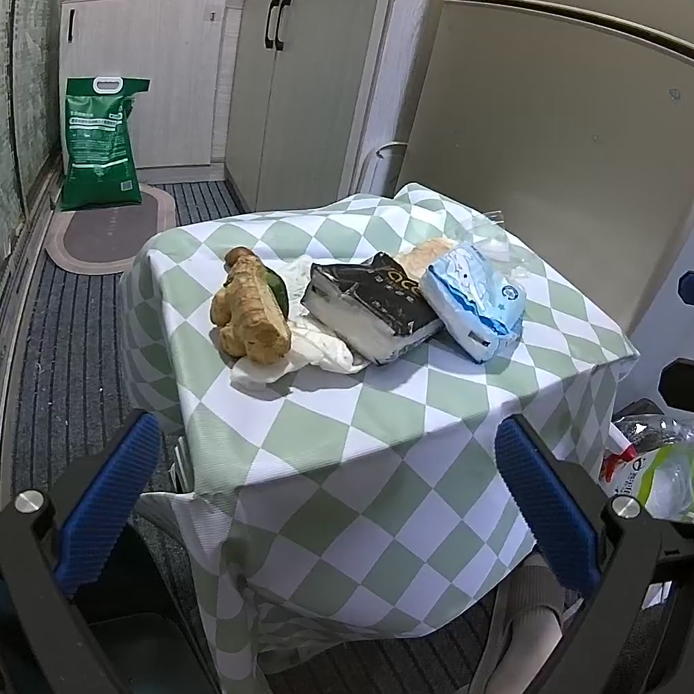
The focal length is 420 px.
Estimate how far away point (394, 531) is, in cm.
17.2
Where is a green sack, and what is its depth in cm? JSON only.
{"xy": [98, 104], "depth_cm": 106.2}
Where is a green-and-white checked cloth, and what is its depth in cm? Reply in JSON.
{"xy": [349, 508], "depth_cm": 15.6}
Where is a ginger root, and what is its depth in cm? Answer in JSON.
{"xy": [246, 314], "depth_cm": 16.9}
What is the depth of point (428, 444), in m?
0.16
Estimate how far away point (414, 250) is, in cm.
27.7
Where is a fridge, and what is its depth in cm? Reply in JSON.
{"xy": [618, 5], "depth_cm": 23.9}
